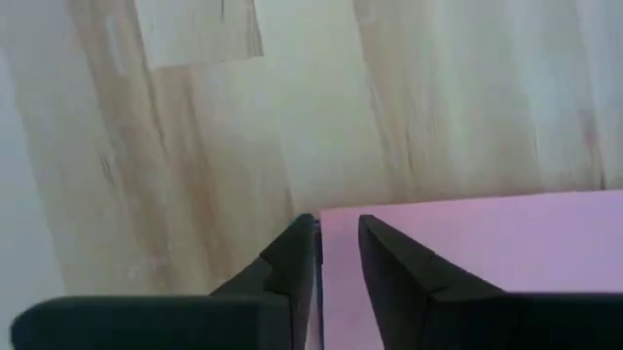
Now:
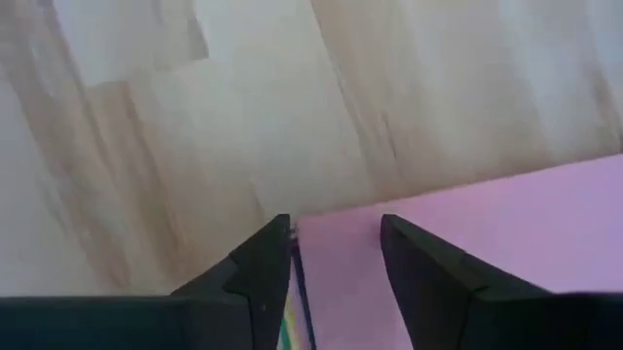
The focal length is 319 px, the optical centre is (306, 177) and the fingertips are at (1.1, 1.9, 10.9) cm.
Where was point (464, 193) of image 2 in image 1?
[459, 207]
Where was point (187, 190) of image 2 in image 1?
[228, 174]
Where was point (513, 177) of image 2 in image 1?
[503, 198]
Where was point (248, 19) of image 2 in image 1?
[300, 26]
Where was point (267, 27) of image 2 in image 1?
[315, 34]
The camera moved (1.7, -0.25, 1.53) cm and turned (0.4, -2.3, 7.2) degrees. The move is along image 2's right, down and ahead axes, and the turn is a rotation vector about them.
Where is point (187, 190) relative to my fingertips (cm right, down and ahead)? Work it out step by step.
Same point in image 1: (228, 174)
Lens distortion: small
Corrected for the turn = (228, 174) rotated by (-0.4, 2.3, -7.2) degrees = (242, 185)
Shift in x = 242 − 187 = 55 px
Pixels from centre = 242 − 306 = -64 px
Depth = (focal length × move right − pixels from centre × move ahead) ÷ shift = (319 × 1.7 − (-64) × 1.53) ÷ 55 = (542.3 − (-97.92)) ÷ 55 = 640.22 ÷ 55 = 11.6 cm
Right of the camera = (x − centre x) × depth ÷ focal length = (187 − 306) × 11.6 ÷ 319 = -4.3 cm
Down from the camera = (y − centre y) × depth ÷ focal length = (190 − 177) × 11.6 ÷ 319 = 0.5 cm
From the fingertips = (right, down, depth) − fingertips = (-4.3, 0.5, 11.6) − (1.1, 1.9, 10.9) = (-5.4, -1.4, 0.7) cm
Between the fingers? no
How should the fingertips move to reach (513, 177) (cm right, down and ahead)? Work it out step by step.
Same point in image 1: (503, 198)
Lens distortion: small, but there's too little parallax to triangulate reliably
Estimated depth ≈ 13.4 cm
Right of the camera = (x − centre x) × depth ÷ focal length = (513 − 306) × 13.4 ÷ 319 = 8.7 cm
Down from the camera = (y − centre y) × depth ÷ focal length = (177 − 177) × 13.4 ÷ 319 = 0.0 cm
From the fingertips = (right, down, depth) − fingertips = (8.7, 0.0, 13.4) − (1.1, 1.9, 10.9) = (7.6, -1.9, 2.5) cm
Between the fingers? no
